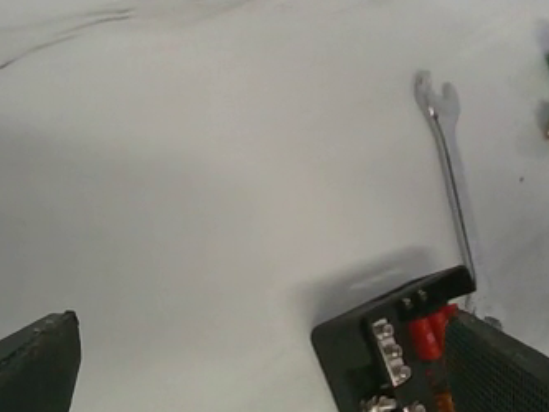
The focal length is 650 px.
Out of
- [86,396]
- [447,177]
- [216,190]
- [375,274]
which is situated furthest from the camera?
[447,177]

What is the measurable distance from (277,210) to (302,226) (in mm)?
16

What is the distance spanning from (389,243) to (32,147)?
0.189 metres

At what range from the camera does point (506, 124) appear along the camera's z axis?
45.1 cm

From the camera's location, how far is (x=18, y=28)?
0.259 m

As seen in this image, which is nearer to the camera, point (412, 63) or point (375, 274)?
point (375, 274)

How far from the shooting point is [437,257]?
0.366 m

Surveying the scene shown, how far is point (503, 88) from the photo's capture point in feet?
1.520

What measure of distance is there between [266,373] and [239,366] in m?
0.013

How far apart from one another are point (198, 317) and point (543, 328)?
9.74 inches

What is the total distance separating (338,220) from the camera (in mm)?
330

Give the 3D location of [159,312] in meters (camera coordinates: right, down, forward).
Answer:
(-0.046, 0.043, 0.256)

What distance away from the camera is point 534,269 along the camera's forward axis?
1.378 feet

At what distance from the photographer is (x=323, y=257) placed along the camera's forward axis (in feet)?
1.039

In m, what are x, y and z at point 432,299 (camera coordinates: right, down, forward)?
(0.077, 0.046, 0.314)

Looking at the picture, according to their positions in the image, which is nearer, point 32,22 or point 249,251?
point 32,22

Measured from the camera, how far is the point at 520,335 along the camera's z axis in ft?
1.278

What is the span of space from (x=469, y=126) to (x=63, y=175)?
27.3cm

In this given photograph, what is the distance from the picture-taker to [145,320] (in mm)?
252

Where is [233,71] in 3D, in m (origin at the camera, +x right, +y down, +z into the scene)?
(-0.020, -0.065, 0.319)

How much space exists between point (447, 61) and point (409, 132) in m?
0.076

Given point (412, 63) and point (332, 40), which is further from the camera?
point (412, 63)

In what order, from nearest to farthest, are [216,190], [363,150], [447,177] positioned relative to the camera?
1. [216,190]
2. [363,150]
3. [447,177]
